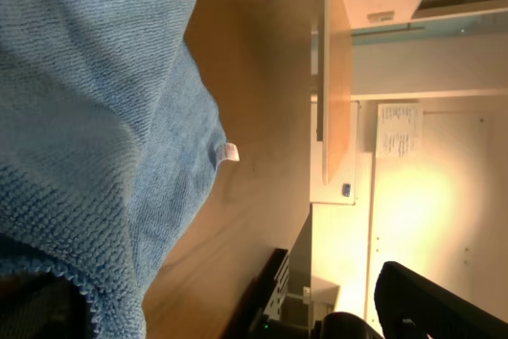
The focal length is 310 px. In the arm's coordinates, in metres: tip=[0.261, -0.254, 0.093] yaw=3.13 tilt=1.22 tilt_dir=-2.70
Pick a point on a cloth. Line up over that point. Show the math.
Cloth: at (13, 73)
Going straight down, the gripper lands at: (3, 238)
Offset right in the image ≈ 0.001 m
Offset up in the image ≈ 0.071 m
Image right, in the arm's axes = (cos(yaw), sin(yaw)) = (cos(3.13), sin(3.13)) = (-1.000, 0.012)
Image up, in the arm's axes = (-sin(yaw), cos(yaw)) = (-0.012, -1.000)
Move = offset right × image right + offset up × image up = 0.001 × (-1.000, 0.012) + 0.071 × (-0.012, -1.000) = (-0.002, -0.071) m
Target = tip + move = (0.261, -0.254) + (-0.002, -0.071) = (0.259, -0.325) m
Distance to move = √((-0.002)² + (-0.071)²) = 0.071 m
Already lined up (within 0.02 m)? 0.071 ≥ 0.02, so no
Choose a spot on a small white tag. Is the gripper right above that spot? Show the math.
Small white tag: at (226, 153)
Going straight down, the gripper lands at: (3, 238)
Offset right in the image ≈ 0.213 m
Offset up in the image ≈ 0.039 m
Image right, in the arm's axes = (cos(yaw), sin(yaw)) = (cos(3.13), sin(3.13)) = (-1.000, 0.012)
Image up, in the arm's axes = (-sin(yaw), cos(yaw)) = (-0.012, -1.000)
Move = offset right × image right + offset up × image up = 0.213 × (-1.000, 0.012) + 0.039 × (-0.012, -1.000) = (-0.213, -0.036) m
Target = tip + move = (0.261, -0.254) + (-0.213, -0.036) = (0.048, -0.290) m
Distance to move = √((-0.213)² + (-0.036)²) = 0.216 m
Lined up (within 0.02 m)? 0.216 ≥ 0.02, so no
